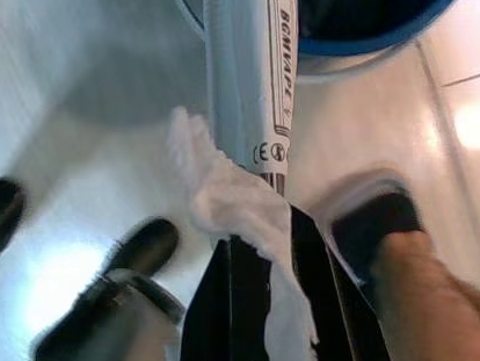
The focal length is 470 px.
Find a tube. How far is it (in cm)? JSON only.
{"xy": [245, 8], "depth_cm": 13.1}
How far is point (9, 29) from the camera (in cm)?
64.5
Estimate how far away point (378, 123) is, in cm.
67.6
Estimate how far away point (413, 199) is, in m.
0.68
